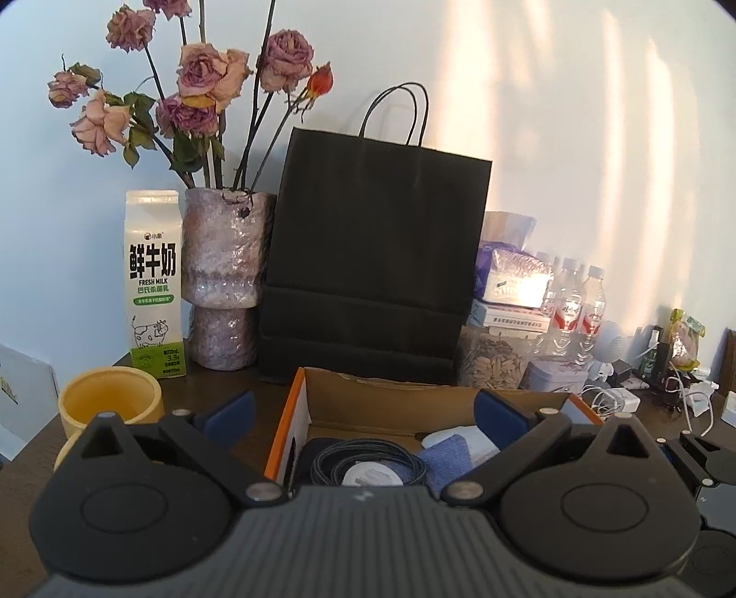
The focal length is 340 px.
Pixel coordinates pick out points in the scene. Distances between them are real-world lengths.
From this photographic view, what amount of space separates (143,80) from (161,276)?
389mm

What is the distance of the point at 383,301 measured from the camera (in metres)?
0.427

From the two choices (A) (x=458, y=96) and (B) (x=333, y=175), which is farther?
(A) (x=458, y=96)

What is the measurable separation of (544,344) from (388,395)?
338 millimetres

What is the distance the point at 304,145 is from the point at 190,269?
0.207 metres

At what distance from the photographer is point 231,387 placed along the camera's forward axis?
1.333ft

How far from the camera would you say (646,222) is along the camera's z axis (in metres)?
0.536

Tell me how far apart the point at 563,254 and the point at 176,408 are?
643 mm

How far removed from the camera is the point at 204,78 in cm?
25.0

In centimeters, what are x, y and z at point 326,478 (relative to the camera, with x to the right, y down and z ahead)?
(-2.9, 12.7, 23.0)

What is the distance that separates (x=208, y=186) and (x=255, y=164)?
0.367ft

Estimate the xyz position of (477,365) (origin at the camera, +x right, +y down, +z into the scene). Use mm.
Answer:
(154, 81, 450)

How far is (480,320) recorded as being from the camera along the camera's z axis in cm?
40.3

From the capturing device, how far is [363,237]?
1.334 ft

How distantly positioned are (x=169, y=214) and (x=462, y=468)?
1.307 feet

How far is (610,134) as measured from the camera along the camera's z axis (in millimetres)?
483

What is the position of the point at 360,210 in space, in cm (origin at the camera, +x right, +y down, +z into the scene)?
(-0.5, -11.5, 39.9)

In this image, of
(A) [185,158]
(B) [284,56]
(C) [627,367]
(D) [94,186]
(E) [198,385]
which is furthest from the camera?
(C) [627,367]

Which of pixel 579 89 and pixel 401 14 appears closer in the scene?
pixel 401 14

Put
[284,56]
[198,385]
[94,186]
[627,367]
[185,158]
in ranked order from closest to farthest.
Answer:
[284,56], [185,158], [198,385], [94,186], [627,367]

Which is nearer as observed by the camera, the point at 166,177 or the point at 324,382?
the point at 324,382

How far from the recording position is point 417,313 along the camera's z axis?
16.91 inches

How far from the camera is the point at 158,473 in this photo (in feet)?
0.187
